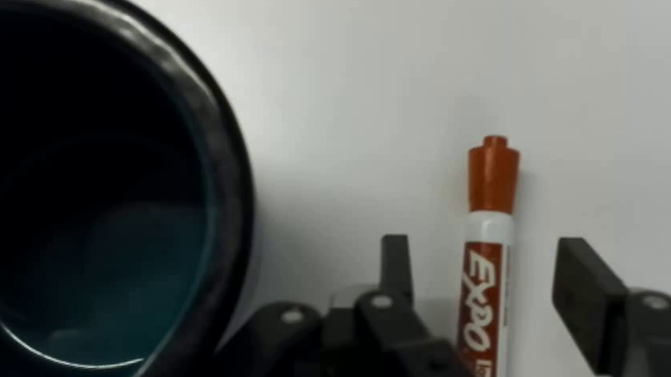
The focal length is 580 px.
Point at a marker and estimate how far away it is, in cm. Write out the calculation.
Position in the image: (492, 182)
Edges: (462, 265), (508, 267)
Size in the image = √((508 − 462)² + (267 − 265)²) = 46 px
True size ≈ 1.6 cm
Distance = focal length × true size ÷ size in the image = 580 × 1.6 ÷ 46 = 20.2 cm
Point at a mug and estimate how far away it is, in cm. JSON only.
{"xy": [223, 182], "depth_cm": 11.8}
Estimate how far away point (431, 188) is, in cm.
22.2
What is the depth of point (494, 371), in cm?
20.2
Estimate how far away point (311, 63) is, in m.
0.223
